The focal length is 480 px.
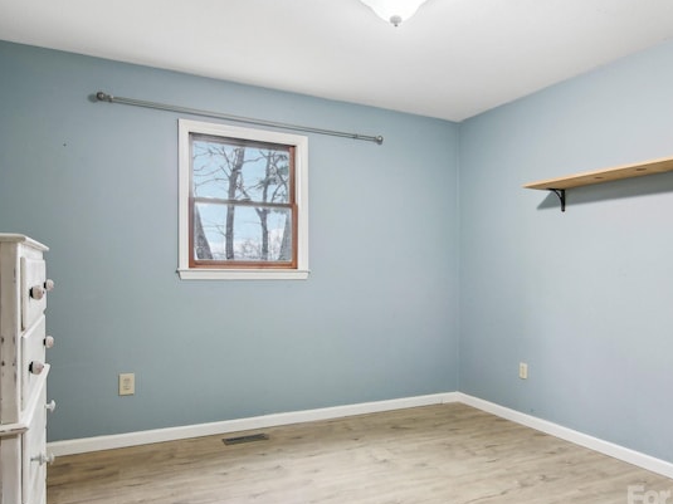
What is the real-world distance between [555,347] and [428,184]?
1.66 meters

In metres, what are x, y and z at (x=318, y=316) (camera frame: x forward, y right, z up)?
(3.65, -0.13, -0.49)

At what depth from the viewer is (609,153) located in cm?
296

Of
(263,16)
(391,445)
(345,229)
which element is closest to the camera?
(263,16)

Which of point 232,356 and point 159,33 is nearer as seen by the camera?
point 159,33

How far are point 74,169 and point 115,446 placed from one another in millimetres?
1724

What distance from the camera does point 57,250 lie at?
116 inches

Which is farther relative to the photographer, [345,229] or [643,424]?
[345,229]

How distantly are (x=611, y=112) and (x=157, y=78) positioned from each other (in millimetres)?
2905

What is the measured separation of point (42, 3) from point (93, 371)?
2.04 m

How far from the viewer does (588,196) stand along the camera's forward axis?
310 centimetres

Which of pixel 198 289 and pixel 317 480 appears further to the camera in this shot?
pixel 198 289

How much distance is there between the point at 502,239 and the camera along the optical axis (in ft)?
12.3

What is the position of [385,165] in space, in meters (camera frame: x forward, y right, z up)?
(3.94, 0.40, 0.71)

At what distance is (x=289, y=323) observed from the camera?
3551 millimetres

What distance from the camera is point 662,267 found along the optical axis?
104 inches

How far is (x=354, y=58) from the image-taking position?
3.00m

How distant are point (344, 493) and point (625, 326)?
6.28ft

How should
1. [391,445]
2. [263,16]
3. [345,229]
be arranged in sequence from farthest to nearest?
[345,229]
[391,445]
[263,16]

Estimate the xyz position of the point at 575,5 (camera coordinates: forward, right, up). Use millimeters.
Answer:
(2344, 1179, 1214)

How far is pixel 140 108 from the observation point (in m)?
3.16

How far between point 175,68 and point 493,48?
2023mm

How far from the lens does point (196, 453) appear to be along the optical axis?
2.95m
